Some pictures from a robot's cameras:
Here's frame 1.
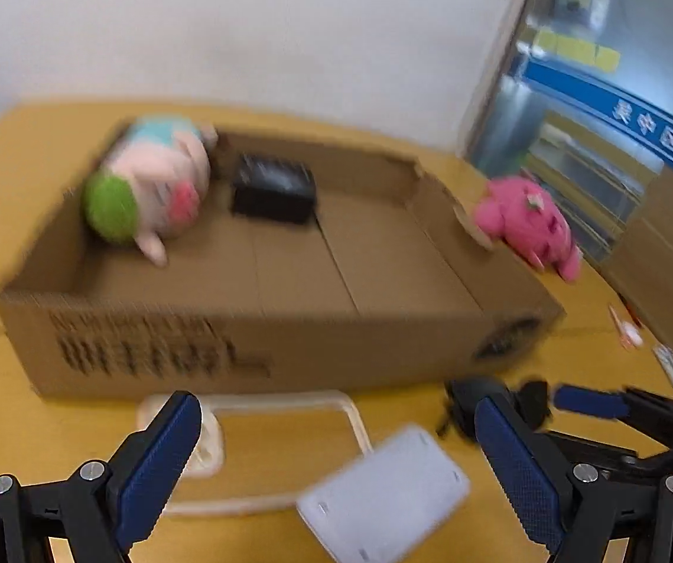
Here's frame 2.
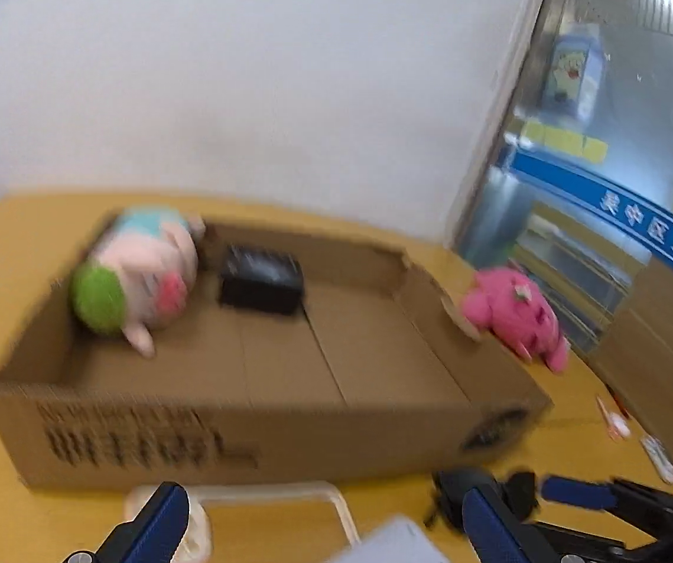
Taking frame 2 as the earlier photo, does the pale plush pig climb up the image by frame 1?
Yes.

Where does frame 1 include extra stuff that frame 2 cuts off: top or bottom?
Bottom.

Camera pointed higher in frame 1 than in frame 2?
No.

